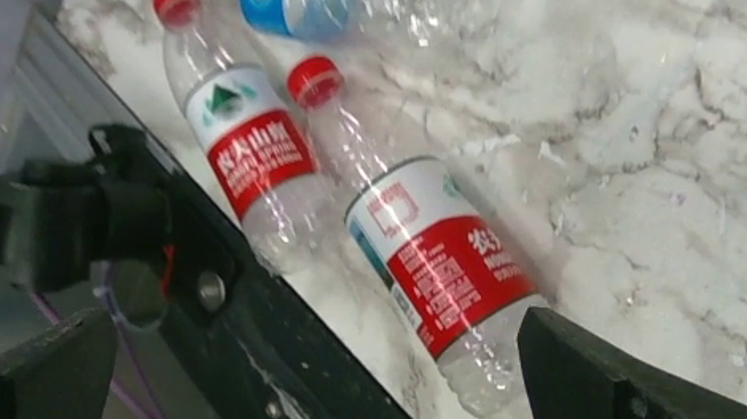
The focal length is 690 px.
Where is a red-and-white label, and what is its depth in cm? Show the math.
Position in the image: (454, 278)
Edge pixels: (385, 176), (482, 320)
Size in the image = √((482 - 385)² + (320 - 176)²) = 174 px
Actual size ≈ 8.7 cm
Distance from the camera = focal length · actual size / size in the image = 690 · 8.7 / 174 = 34.5 cm
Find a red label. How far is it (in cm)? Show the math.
Position in the image: (262, 158)
Edge pixels: (220, 182), (300, 133)
Size in the image = √((300 - 220)² + (182 - 133)²) = 94 px
Actual size ≈ 5.7 cm
Distance from the camera = focal length · actual size / size in the image = 690 · 5.7 / 94 = 41.8 cm
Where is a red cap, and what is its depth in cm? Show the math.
Position in the image: (312, 78)
Edge pixels: (296, 100), (333, 63)
Size in the image = √((333 - 296)² + (100 - 63)²) = 52 px
Actual size ≈ 3.1 cm
Distance from the camera = focal length · actual size / size in the image = 690 · 3.1 / 52 = 41.1 cm
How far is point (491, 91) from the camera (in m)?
0.377
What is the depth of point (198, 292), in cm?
53.2
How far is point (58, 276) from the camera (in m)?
0.452
